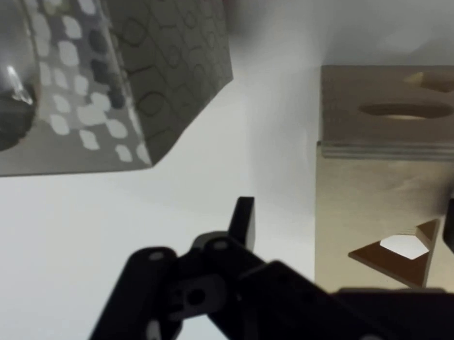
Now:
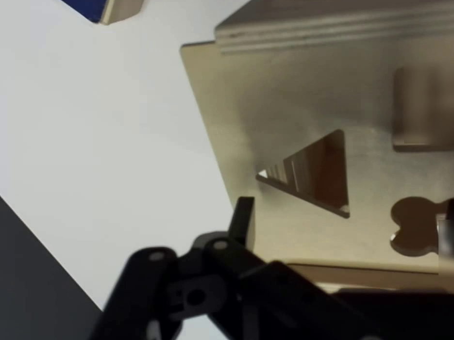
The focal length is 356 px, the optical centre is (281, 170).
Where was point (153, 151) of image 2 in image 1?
[140, 238]
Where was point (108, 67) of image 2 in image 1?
hidden
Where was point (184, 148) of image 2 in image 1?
[172, 235]
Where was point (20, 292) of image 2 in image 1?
out of view
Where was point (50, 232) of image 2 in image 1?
[6, 321]
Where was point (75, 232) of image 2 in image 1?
[36, 320]
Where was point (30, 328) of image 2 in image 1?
out of view
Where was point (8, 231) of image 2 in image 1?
out of view
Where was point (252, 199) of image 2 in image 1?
on the gripper
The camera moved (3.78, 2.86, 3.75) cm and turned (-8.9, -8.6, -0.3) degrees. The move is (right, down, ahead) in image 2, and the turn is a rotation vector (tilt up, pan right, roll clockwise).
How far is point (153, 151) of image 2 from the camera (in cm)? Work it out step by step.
Same point in image 1: (140, 238)
Lens distortion: small
With the camera's turn undone = (140, 238) rotated by (8.9, 8.6, 0.3) degrees = (200, 179)
Shift in x = 200 - 153 = 47 px
Pixels from centre = 200 - 281 = -81 px
Depth = (focal length * move right - pixels from centre * move ahead) / shift = (356 * 3.78 - (-81) * 3.75) / 47 = (1345.68 - (-303.75)) / 47 = 1649.43 / 47 = 35.1 cm
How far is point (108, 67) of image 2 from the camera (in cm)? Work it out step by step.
Same point in image 1: hidden, so can't triangulate
Estimated depth: about 29.8 cm
